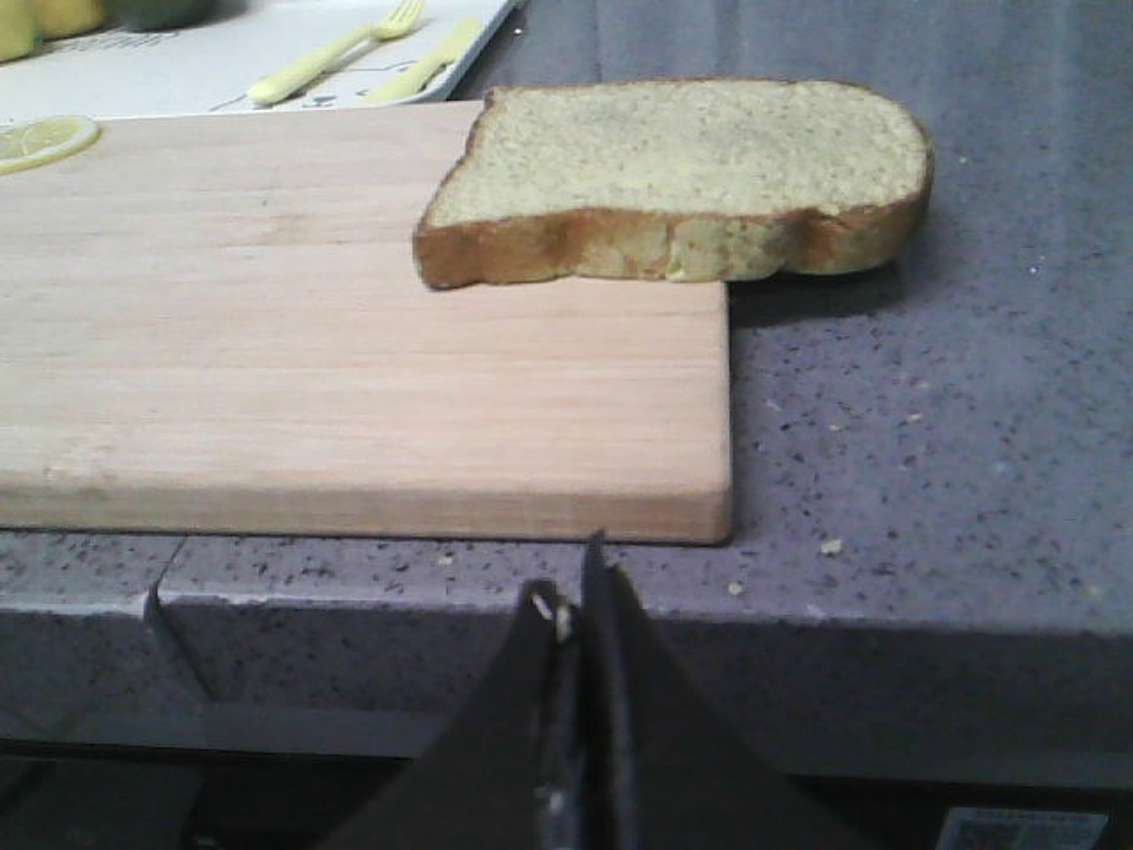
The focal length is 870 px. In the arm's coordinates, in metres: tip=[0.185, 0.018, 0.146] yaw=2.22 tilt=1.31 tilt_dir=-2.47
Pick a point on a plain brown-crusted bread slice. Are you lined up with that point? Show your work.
Plain brown-crusted bread slice: pixel (682, 177)
Spot straight below the gripper: (609, 801)
Gap right in the image ≈ 0.031 m
Gap up in the image ≈ 0.162 m
Image right, in the arm's axes = (cos(yaw), sin(yaw)) = (cos(2.22), sin(2.22)) = (-0.605, 0.797)
Image up, in the arm's axes = (-sin(yaw), cos(yaw)) = (-0.797, -0.605)
Move = gap right · image right + gap up · image up = 0.031 · (-0.605, 0.797) + 0.162 · (-0.797, -0.605) = (-0.148, -0.073) m
New position = tip + move = (0.185, 0.018) + (-0.148, -0.073) = (0.037, -0.055) m
Distance to move = √((-0.148)² + (-0.073)²) = 0.165 m
Lined up (within 0.02 m)? 0.165 ≥ 0.02, so no
